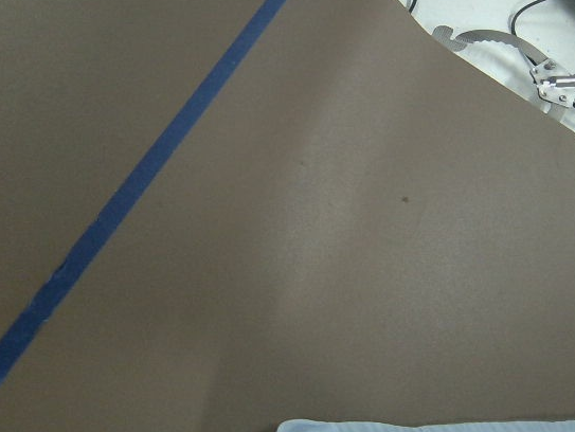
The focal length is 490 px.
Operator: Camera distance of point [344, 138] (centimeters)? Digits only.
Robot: 27
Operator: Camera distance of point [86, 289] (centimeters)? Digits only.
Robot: 21
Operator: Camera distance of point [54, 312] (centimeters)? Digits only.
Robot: 20
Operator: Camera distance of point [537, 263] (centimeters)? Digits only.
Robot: 28
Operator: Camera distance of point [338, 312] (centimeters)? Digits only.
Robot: 24
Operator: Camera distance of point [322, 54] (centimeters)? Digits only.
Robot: 29
